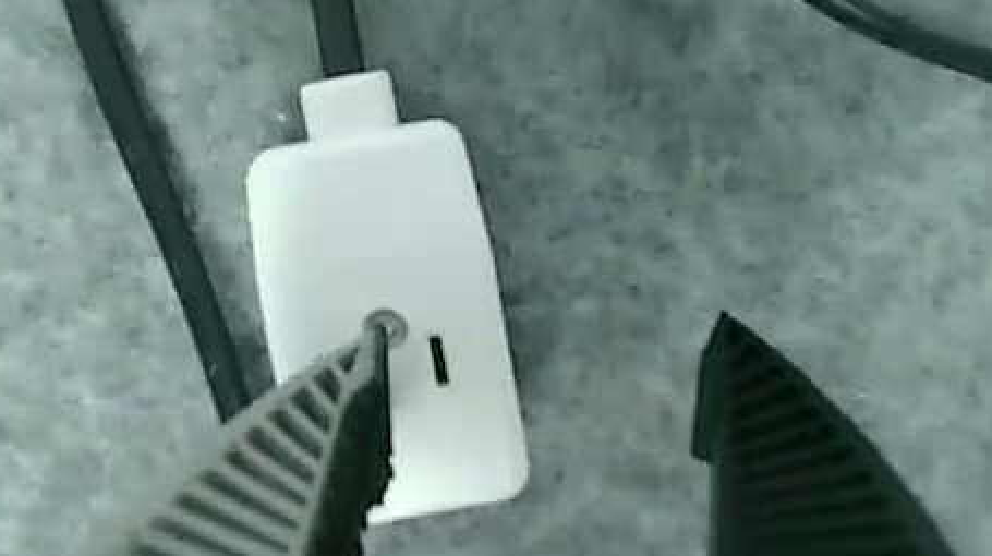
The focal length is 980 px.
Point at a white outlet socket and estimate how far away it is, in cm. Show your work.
Location: (371, 254)
Endpoints: (339, 78), (420, 515)
Span in the image = sqrt((420 - 339)^2 + (515 - 78)^2) = 444 px
Physical span: about 6.1 cm
Distance = focal length * physical span / span in the image = 980 * 6.1 / 444 = 13.5 cm
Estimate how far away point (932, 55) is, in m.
0.137
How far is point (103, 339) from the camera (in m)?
0.149
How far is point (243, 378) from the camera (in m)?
0.152
